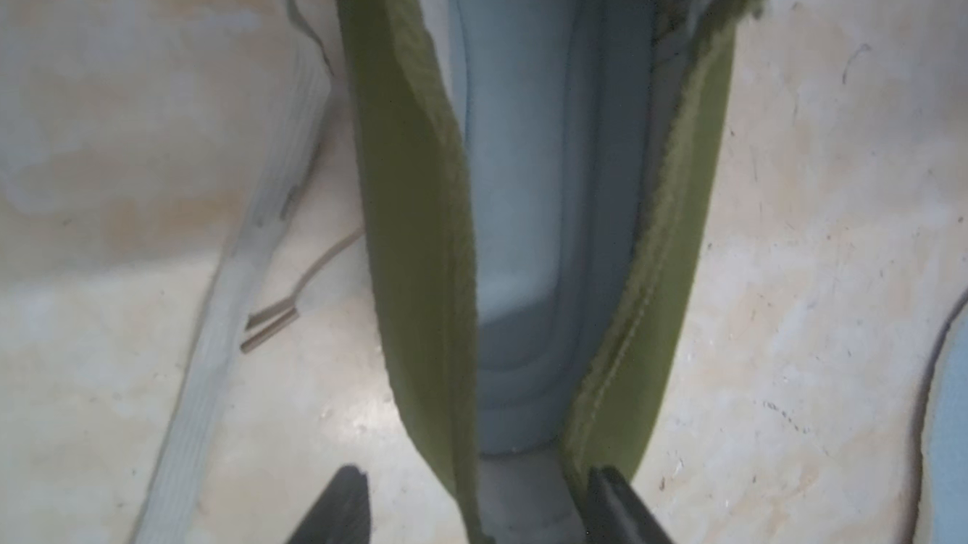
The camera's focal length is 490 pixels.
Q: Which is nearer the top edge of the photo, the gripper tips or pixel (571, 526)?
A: the gripper tips
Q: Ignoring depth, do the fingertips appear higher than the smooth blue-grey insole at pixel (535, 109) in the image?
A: no
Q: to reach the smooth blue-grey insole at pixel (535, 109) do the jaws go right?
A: yes
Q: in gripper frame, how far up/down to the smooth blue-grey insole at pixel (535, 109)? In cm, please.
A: 4.8 up
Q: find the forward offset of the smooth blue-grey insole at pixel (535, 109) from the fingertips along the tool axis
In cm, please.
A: 6.8
